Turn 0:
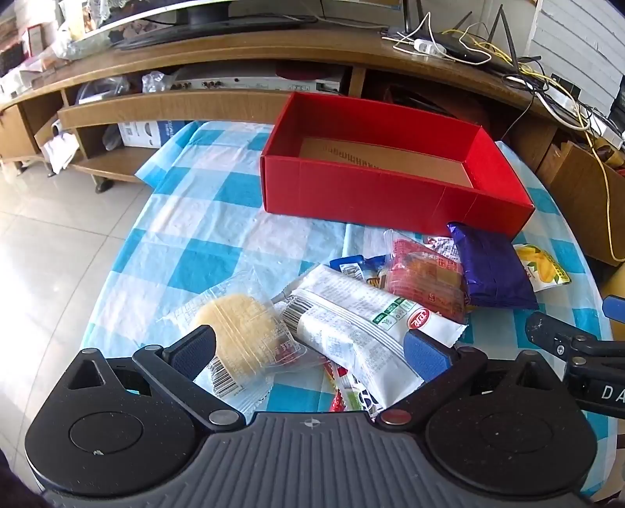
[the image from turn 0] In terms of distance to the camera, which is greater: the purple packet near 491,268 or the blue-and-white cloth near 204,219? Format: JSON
{"answer": "blue-and-white cloth"}
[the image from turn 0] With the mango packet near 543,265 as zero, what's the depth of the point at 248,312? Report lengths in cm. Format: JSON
{"answer_cm": -5.0}
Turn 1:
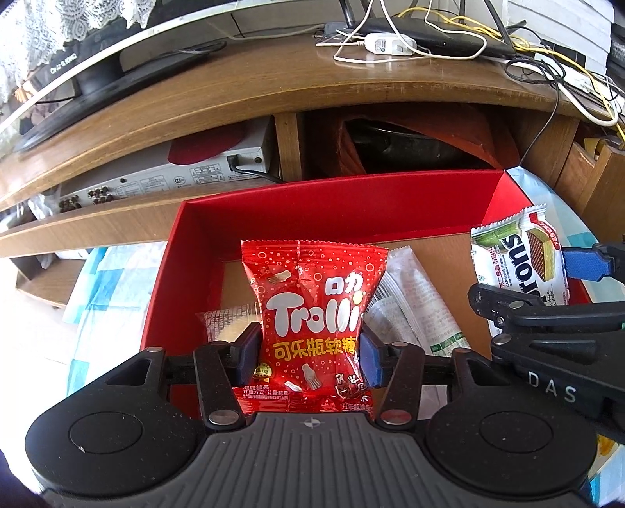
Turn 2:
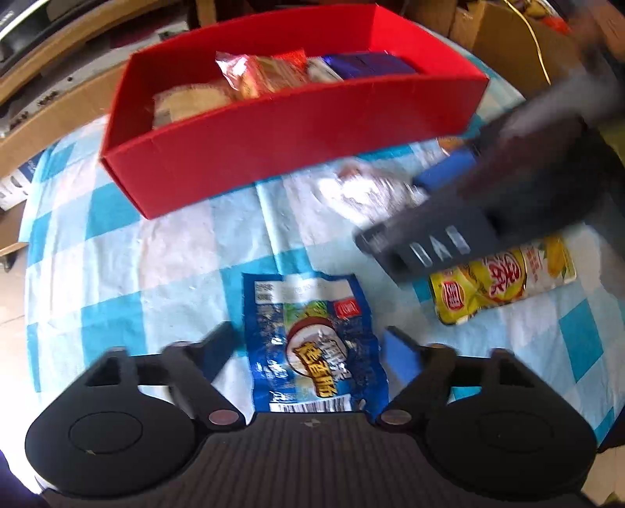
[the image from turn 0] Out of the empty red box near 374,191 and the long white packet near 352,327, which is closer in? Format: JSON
{"answer": "long white packet"}
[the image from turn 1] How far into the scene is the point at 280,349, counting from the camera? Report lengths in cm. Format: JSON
{"answer_cm": 13.1}
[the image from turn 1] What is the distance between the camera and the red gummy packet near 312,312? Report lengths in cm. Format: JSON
{"answer_cm": 14.1}
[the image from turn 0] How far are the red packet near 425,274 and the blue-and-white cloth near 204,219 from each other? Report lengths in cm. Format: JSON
{"answer_cm": 21.4}
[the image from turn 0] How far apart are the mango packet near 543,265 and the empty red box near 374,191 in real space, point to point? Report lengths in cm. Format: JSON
{"answer_cm": 19.7}
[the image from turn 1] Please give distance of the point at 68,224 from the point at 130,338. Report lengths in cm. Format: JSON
{"answer_cm": 19.3}
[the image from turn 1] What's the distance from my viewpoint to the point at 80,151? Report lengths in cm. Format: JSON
{"answer_cm": 19.5}
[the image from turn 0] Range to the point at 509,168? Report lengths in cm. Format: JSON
{"answer_cm": 27.6}
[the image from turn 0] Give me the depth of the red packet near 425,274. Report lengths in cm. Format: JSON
{"answer_cm": 21.1}
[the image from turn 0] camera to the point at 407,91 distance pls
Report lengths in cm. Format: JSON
{"answer_cm": 43.4}
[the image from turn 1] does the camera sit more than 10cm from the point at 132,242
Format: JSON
{"answer": true}
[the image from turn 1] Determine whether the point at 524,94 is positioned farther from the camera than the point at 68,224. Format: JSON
{"answer": false}
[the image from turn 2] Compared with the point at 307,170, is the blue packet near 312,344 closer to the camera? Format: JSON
{"answer": true}
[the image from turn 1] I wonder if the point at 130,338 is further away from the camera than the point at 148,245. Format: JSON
{"answer": false}
